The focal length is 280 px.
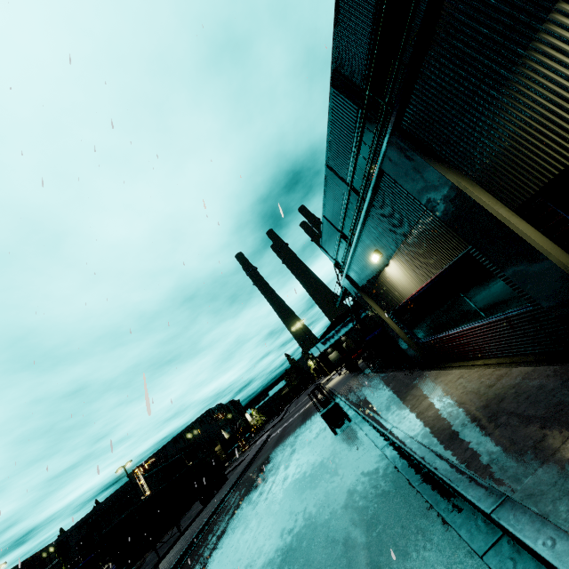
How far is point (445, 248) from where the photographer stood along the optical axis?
6344mm

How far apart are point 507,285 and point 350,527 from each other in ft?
19.4

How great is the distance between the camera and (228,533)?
12.5 m

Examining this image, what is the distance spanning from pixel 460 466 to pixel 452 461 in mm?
242

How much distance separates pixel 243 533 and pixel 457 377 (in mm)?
9937

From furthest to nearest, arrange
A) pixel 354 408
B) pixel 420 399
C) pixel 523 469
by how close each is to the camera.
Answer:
pixel 354 408
pixel 420 399
pixel 523 469

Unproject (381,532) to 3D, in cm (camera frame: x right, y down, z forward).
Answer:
(173, 440, 504)

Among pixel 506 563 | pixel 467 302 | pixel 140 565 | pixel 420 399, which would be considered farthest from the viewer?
pixel 140 565

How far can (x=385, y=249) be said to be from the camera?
8.59 meters

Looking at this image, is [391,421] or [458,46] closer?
[458,46]

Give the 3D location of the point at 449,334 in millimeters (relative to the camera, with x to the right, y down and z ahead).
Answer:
(5063, 1542, 8734)

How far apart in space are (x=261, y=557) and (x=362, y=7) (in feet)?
69.6

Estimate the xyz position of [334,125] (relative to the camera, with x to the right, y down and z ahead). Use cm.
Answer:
(355, -1123, 2012)

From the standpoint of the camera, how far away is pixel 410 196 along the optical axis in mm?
6219

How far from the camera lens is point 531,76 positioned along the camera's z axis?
3.26m

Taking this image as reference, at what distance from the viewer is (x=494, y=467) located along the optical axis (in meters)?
4.01

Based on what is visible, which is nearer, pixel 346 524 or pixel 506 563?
pixel 506 563

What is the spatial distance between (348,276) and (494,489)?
31.4 feet

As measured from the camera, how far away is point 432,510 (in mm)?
4605

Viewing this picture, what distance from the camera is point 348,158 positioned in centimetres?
2123

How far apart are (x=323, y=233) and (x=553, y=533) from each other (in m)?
34.4

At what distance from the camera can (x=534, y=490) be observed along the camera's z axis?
3258 millimetres

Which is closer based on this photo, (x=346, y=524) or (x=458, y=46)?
(x=458, y=46)
